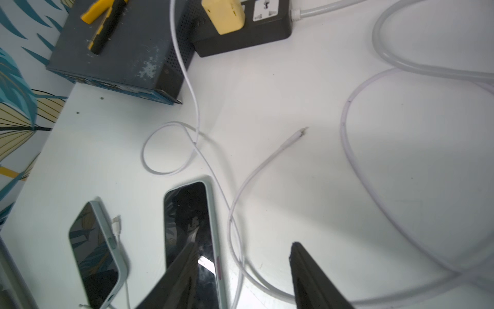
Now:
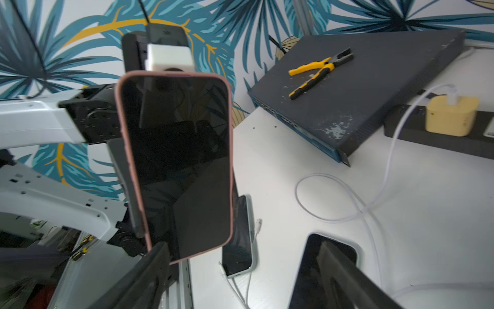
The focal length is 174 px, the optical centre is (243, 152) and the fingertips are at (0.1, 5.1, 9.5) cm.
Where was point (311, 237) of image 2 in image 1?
[167, 196]
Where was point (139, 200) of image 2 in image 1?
out of view
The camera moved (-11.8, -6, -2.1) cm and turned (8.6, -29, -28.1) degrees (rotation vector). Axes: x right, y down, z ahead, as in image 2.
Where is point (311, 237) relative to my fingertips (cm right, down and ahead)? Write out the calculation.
Same point in image 1: (167, 196)
Lens distortion: small
With the camera's turn undone = (167, 196) rotated by (-8.6, 29, 28.1) degrees = (239, 200)
Disparity in x = 239 − 311 = -72 px
Pixels from centre = 239 − 243 = -4 px
Depth = (focal length × move right − pixels from centre × move ahead) / disparity = (174 × (-11.8) − (-4) × (-2.1)) / (-72) = (-2053.2 − 8.4) / (-72) = -2061.6 / (-72) = 28.6 cm
Right of the camera ≈ 11.3 cm
Down from the camera ≈ 13.0 cm
From the fingertips = (right, down, depth) − fingertips = (11.3, 13.0, 28.6) − (0.1, 5.1, 9.5) = (11.2, 7.9, 19.1) cm
Between the fingers? no
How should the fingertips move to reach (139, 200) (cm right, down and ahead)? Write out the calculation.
Same point in image 1: out of view, so can't triangulate
Estimated depth ≈ 12.4 cm
Right of the camera = (x − centre x) × depth / focal length = (139 − 243) × 12.4 / 174 = -7.4 cm
Down from the camera = (y − centre y) × depth / focal length = (200 − 152) × 12.4 / 174 = 3.4 cm
From the fingertips = (right, down, depth) − fingertips = (-7.4, 3.4, 12.4) − (0.1, 5.1, 9.5) = (-7.5, -1.7, 2.9) cm
Between the fingers? no
